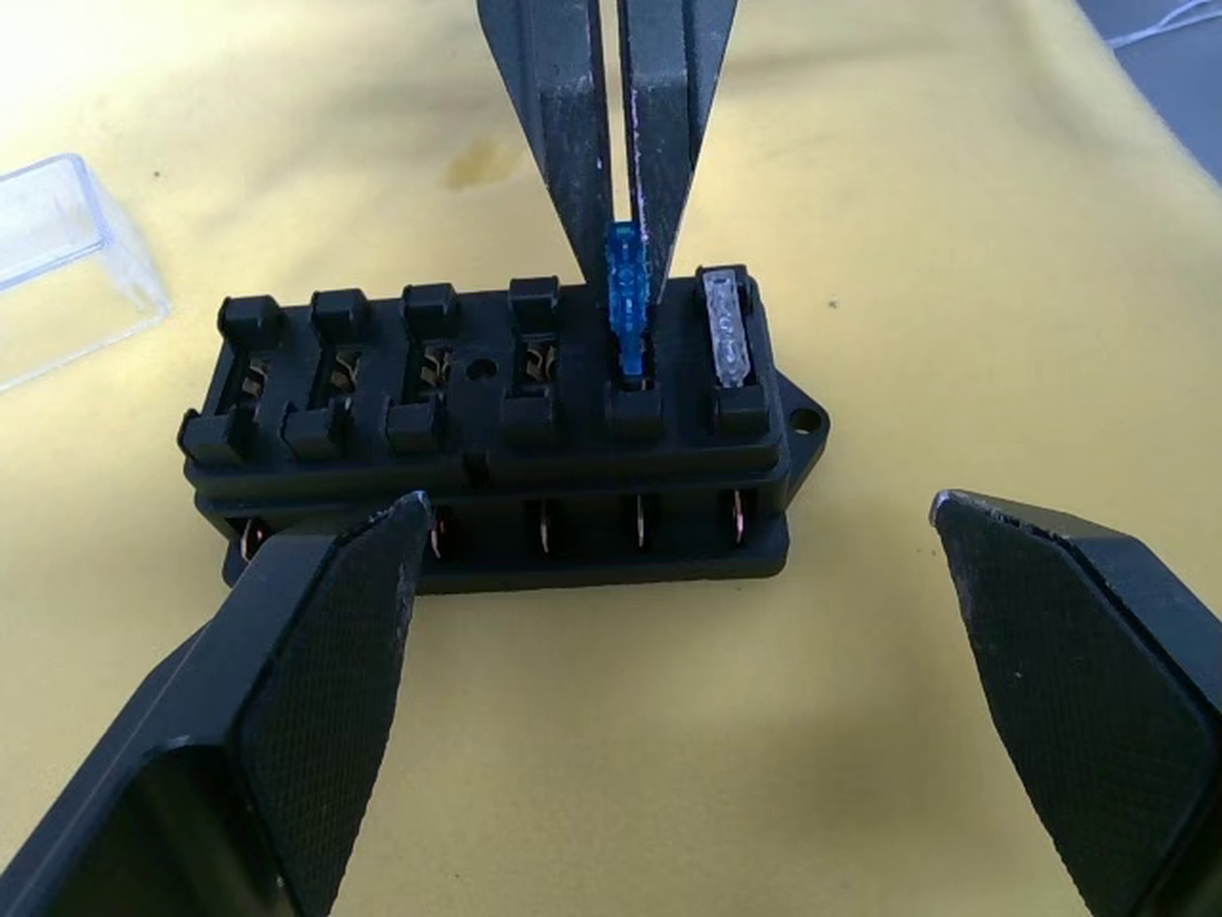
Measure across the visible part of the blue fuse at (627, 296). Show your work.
Physical span ≈ 2.0 cm
Endpoints: (625, 222), (630, 377)
Apparent span = sqrt((630 - 625)^2 + (377 - 222)^2) = 155 px
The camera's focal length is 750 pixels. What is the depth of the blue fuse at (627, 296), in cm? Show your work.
Distance = focal length * physical span / apparent span = 750 * 2.0 / 155 = 9.7 cm
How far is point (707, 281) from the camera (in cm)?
10.6
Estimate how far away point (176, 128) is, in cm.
19.4
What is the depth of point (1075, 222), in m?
0.15
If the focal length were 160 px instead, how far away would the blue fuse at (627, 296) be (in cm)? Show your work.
Distance = focal length * physical span / apparent span = 160 * 2.0 / 155 = 2.1 cm
